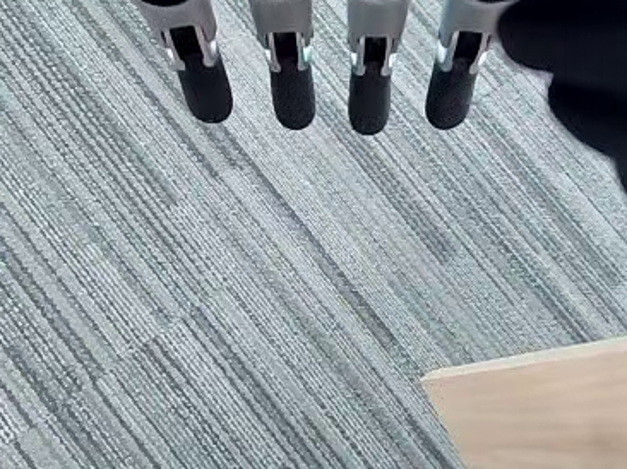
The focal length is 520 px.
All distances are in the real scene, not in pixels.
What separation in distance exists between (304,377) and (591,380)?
0.267 m

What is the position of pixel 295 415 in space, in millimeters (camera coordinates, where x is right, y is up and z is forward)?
(-15, -161, 477)

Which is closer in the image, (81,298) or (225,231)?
(81,298)

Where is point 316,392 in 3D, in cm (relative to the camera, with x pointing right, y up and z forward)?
(0.4, -14.5, 48.9)

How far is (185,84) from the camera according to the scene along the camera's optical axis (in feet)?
0.503

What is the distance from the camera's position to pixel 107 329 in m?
0.457

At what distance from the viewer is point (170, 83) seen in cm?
54.7

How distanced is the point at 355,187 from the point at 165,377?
269 mm

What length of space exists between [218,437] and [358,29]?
0.396 metres

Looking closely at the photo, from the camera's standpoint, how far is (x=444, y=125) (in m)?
0.163

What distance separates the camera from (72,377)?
0.439 m

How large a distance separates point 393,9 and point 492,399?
0.318 meters

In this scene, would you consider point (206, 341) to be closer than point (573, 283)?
Yes

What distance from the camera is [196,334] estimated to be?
0.475 meters

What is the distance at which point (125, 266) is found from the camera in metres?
0.477

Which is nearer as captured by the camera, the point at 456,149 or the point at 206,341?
the point at 206,341

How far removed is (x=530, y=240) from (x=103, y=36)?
20.80 inches

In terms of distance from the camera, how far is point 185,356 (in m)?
0.467

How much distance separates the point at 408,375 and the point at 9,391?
13.41 inches

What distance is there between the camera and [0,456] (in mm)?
411

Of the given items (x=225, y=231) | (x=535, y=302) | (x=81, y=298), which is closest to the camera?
(x=81, y=298)

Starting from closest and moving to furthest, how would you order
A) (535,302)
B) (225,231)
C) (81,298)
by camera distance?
(81,298)
(225,231)
(535,302)

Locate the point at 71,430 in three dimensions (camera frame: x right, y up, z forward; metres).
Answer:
(-0.186, -0.151, 0.428)
